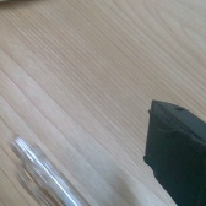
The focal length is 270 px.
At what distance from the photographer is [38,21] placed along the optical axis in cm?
18.1

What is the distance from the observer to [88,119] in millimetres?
148

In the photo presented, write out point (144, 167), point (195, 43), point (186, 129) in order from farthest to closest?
point (195, 43) → point (144, 167) → point (186, 129)

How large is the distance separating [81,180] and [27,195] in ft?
0.09

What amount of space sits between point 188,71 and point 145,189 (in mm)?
78

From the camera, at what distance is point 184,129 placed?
0.08 metres

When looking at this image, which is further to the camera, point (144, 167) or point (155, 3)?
point (155, 3)

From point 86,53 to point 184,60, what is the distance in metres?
0.06

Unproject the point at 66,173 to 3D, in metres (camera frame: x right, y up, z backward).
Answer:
(-0.018, -0.035, -0.131)

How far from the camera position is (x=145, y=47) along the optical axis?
7.04 inches

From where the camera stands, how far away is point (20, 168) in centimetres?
12.9

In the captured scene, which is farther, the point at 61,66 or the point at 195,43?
the point at 195,43

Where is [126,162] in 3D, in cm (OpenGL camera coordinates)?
(1.1, -3.0, -13.8)

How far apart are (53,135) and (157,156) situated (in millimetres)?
62

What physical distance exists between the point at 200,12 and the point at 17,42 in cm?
12.8

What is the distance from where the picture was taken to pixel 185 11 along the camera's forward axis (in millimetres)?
200

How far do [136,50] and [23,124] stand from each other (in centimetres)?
8.5

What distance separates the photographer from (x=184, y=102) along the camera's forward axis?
161 mm

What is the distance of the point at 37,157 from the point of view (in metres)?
0.13

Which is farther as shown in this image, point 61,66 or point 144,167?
point 61,66

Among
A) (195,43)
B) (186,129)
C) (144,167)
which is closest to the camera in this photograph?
(186,129)

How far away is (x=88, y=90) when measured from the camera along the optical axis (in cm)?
15.7

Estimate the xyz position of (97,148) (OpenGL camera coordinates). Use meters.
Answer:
(-0.003, -0.024, -0.140)
